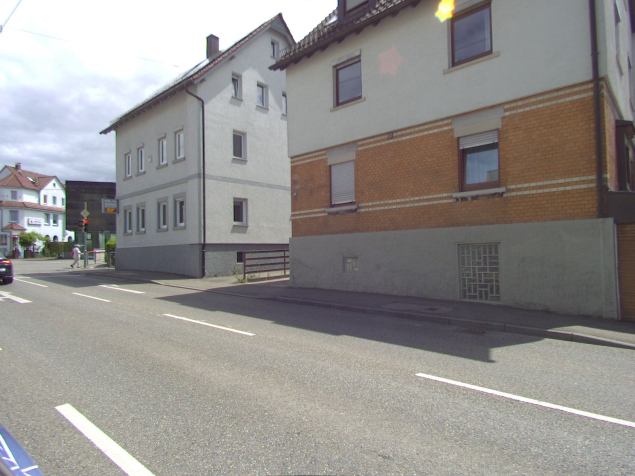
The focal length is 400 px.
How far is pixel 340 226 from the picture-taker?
11954mm

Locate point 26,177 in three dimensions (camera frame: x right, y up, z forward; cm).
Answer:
(-4544, 911, 6107)

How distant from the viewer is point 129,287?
553 inches

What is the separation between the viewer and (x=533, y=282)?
8.36 metres

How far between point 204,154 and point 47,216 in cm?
5869

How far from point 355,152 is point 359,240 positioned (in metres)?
2.52

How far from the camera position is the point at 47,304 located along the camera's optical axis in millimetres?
9815

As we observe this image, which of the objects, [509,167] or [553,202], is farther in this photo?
[509,167]

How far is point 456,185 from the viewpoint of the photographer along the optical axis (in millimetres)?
9575

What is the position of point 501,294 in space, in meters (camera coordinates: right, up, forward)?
(4.12, -1.24, 8.96)

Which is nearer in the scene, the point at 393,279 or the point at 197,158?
the point at 393,279

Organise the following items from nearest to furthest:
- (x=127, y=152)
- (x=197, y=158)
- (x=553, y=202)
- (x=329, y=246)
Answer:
1. (x=553, y=202)
2. (x=329, y=246)
3. (x=197, y=158)
4. (x=127, y=152)

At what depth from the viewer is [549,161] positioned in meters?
8.27

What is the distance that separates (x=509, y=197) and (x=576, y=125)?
1812mm

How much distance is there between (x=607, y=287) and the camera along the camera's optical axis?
24.8 feet

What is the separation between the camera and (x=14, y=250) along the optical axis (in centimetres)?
5567

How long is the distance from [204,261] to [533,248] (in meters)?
13.0

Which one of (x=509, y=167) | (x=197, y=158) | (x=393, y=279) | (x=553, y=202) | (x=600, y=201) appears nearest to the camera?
(x=600, y=201)

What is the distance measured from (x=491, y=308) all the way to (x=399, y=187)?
3762 mm

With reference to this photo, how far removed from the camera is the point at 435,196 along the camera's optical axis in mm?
9915

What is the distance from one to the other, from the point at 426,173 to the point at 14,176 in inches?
2725

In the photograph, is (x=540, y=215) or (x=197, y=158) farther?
(x=197, y=158)

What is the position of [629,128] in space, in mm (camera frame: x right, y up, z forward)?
(7132, 2440, 9153)
